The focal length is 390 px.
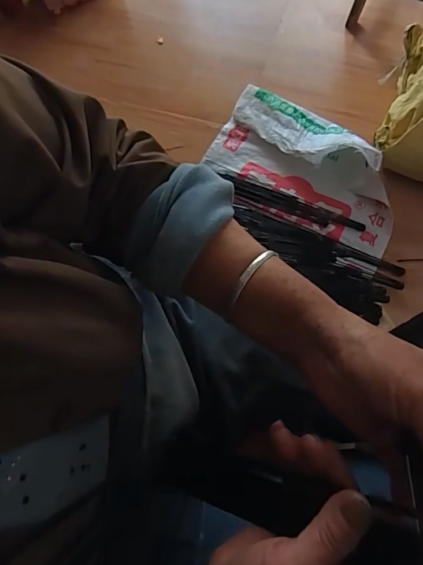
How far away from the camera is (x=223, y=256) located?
0.851 feet

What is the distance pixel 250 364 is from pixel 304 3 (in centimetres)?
159.4

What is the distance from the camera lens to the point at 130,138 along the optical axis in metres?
0.286

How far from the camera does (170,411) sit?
389 mm

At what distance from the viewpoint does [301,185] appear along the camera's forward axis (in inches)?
48.01

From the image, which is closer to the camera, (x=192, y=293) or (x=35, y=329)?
(x=35, y=329)

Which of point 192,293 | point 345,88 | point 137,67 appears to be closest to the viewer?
point 192,293

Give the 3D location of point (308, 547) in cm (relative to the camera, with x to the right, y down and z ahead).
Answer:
(5.4, 14.0, 21.2)

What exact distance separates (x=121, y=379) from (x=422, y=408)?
0.184 m

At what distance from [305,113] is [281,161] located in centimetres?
19.9

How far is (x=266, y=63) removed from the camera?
1.396m

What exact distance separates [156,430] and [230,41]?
4.923 ft

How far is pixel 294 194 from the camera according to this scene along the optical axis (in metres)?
1.189

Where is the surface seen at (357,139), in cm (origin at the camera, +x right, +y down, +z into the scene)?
(43.7, -42.4, 107.7)

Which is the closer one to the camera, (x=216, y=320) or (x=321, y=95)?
(x=216, y=320)

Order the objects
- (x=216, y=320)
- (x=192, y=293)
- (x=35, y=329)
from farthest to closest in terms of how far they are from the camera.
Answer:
(x=216, y=320)
(x=192, y=293)
(x=35, y=329)

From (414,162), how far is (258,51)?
73.8cm

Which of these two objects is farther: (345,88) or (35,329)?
(345,88)

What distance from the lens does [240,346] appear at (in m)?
0.450

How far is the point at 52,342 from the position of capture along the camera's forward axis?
20.8 cm

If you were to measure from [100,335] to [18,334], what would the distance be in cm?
5.6

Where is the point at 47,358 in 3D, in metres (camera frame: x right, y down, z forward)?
(-0.076, 0.036, 0.206)

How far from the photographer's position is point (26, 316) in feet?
0.642
